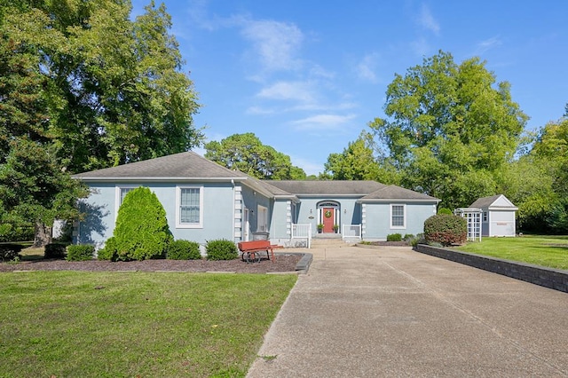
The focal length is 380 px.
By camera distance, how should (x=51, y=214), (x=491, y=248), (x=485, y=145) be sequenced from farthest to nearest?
(x=485, y=145) > (x=491, y=248) > (x=51, y=214)

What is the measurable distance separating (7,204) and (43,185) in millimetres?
1274

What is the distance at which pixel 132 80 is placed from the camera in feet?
70.2

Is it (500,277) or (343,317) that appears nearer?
(343,317)

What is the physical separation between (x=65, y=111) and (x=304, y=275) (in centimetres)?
1623

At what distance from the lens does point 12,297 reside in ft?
23.3

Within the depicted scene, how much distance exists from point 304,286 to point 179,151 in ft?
62.1

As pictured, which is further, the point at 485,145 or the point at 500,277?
the point at 485,145

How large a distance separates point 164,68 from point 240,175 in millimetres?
11228

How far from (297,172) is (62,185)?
148 ft

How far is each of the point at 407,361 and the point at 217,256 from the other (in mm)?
10499

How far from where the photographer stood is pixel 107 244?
13391 millimetres

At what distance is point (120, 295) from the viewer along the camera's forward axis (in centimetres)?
745

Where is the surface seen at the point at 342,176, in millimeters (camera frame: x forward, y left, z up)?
(48688, -7461, 1652)

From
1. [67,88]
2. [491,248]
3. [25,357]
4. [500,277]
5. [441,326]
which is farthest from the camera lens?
[67,88]

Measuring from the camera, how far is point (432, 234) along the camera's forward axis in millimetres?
18875

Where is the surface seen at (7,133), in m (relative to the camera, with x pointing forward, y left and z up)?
(13.20, 9.62, 1.93)

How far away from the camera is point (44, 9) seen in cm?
2009

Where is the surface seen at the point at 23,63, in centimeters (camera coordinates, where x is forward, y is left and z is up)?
(1388, 953, 460)

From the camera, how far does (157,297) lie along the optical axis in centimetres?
720

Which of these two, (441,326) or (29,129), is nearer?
(441,326)

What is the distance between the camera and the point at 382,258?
15.9 meters

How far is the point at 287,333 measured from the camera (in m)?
5.14
